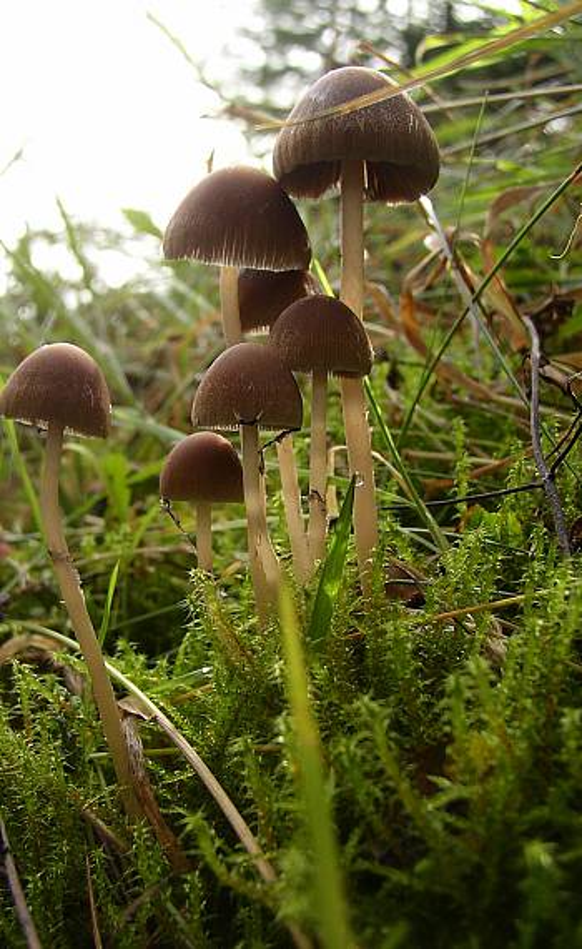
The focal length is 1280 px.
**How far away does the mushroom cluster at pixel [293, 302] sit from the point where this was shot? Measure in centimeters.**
Approximately 24.8 cm.

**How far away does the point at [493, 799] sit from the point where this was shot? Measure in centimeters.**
Approximately 16.8 cm.

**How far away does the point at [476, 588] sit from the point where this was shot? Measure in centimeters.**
Approximately 21.8 cm.

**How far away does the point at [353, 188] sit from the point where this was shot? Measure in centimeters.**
Approximately 23.3 cm.

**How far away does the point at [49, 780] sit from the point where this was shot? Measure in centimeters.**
Approximately 20.8 cm.

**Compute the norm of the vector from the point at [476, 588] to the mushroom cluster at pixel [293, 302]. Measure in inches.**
The distance is about 2.7 in.

